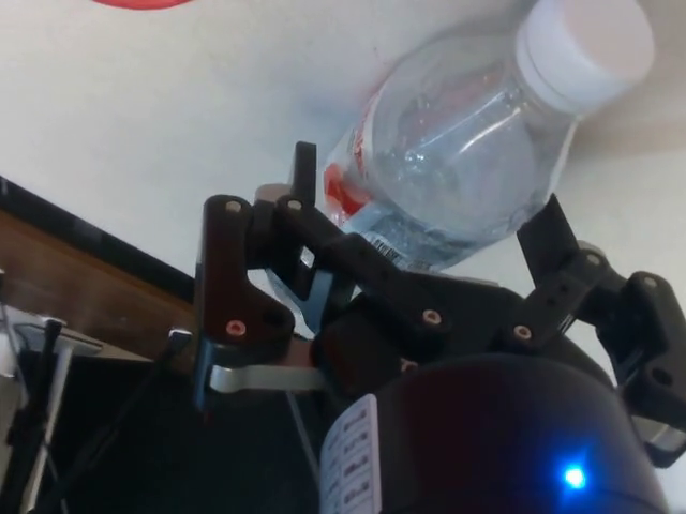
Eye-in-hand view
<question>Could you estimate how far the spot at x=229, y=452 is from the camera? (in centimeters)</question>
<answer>approx. 130.6 cm</answer>
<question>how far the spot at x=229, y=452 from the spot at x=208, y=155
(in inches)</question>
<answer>approx. 42.2 in</answer>
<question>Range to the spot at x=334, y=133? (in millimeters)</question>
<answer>approx. 290 mm</answer>
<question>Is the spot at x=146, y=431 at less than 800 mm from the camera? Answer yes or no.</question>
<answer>no</answer>
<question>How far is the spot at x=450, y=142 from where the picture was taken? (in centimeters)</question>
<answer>approx. 19.6 cm</answer>
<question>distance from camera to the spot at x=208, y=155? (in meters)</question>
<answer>approx. 0.334 m</answer>
